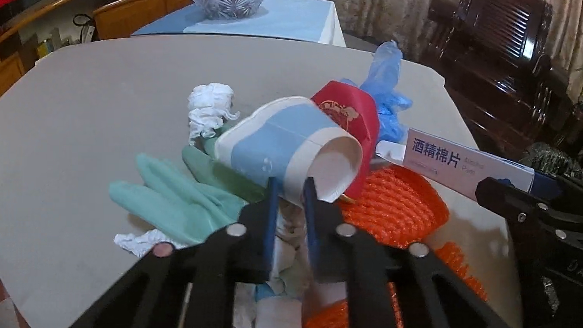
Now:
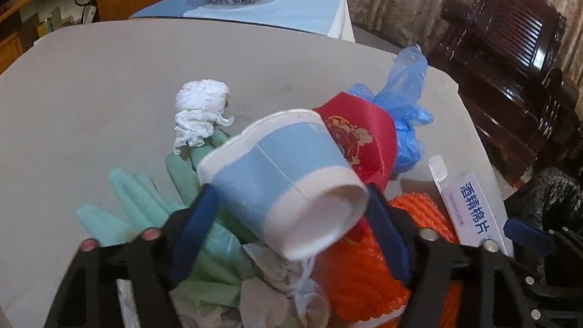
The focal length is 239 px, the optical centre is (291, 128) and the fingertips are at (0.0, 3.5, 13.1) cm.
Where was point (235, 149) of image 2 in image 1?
[247, 127]
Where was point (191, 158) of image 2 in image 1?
[203, 148]
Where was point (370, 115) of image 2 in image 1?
[355, 97]
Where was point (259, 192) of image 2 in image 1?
[277, 150]
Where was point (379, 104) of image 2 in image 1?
[362, 89]
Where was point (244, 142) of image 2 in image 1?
[254, 121]
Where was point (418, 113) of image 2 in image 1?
[398, 99]
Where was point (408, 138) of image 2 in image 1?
[391, 120]
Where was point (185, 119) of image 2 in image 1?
[198, 116]
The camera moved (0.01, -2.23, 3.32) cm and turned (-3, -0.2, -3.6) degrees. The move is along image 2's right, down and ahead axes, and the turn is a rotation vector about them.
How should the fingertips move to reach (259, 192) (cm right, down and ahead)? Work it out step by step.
Same point in image 1: (277, 150)
Lens distortion: small
With the camera's turn undone = (277, 150) rotated by (3, 0.2, 3.6) degrees = (277, 137)
Shift in y = 137 - 192 = -55 px
Pixels from centre = 137 - 128 = 9 px
Depth = (focal length · move down - pixels from centre · move ahead) / shift = (239 · (-2.23) - 9 · 3.32) / (-55) = (-532.97 - 29.88) / (-55) = -562.85 / (-55) = 10.2 cm
Right of the camera = (x - centre x) · depth / focal length = (259 - 291) · 10.2 / 239 = -1.4 cm
Down from the camera = (y - centre y) · depth / focal length = (192 - 128) · 10.2 / 239 = 2.7 cm
From the fingertips = (right, down, depth) - fingertips = (-1.4, 2.7, 10.2) - (0.0, 3.5, 13.1) = (-1.4, -0.8, -2.9) cm
Is that point where the fingertips would close? maybe
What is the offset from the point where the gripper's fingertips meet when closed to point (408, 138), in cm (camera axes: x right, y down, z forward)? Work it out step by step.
Same point in image 1: (391, 120)
Lens distortion: small
With the camera's turn undone = (391, 120) rotated by (3, 0.2, 3.6) degrees = (393, 114)
Shift in y = 114 - 138 = -24 px
Pixels from centre = 114 - 128 = -14 px
Depth = (focal length · move down - pixels from centre · move ahead) / shift = (239 · (-2.23) - (-14) · 3.32) / (-24) = (-532.97 - (-46.48)) / (-24) = -486.49 / (-24) = 20.3 cm
Right of the camera ≈ 10.9 cm
Down from the camera ≈ 0.9 cm
From the fingertips = (right, down, depth) - fingertips = (10.9, 0.9, 20.3) - (0.0, 3.5, 13.1) = (10.9, -2.6, 7.2) cm
Is that point where the fingertips would close? no
